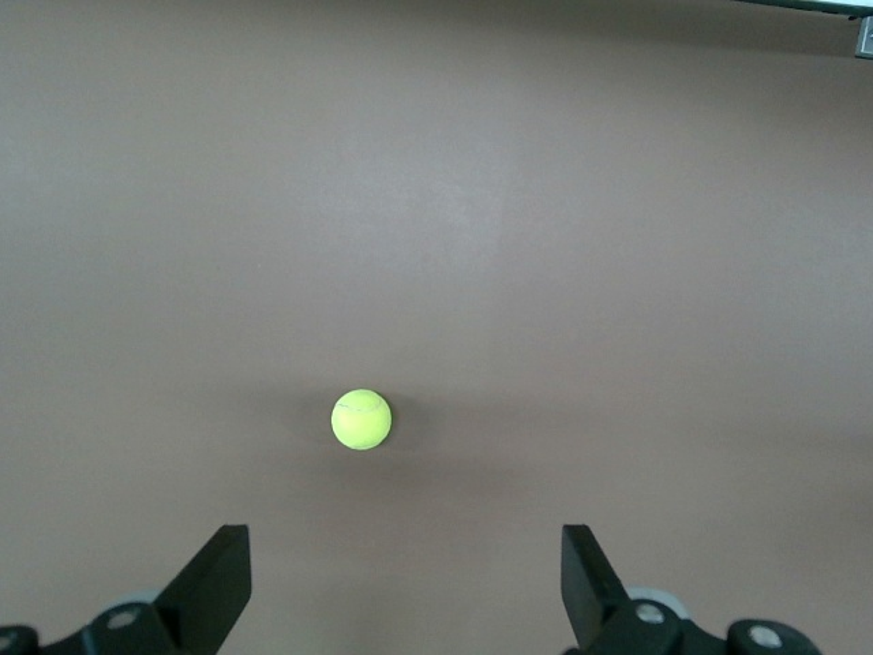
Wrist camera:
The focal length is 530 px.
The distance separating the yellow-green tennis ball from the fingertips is 39.9 cm.
